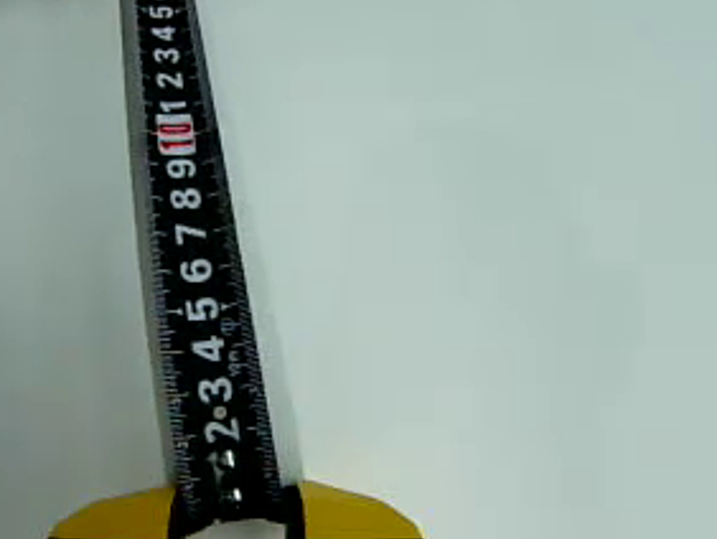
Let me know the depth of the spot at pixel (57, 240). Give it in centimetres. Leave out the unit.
13.3
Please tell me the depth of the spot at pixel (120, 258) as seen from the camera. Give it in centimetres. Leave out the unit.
13.5
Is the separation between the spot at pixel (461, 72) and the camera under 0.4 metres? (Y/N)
Y.
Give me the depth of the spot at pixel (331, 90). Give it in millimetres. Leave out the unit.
159
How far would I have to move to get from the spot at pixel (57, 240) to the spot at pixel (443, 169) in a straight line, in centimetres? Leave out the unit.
11.5
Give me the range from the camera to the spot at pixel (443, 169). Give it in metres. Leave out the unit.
0.158
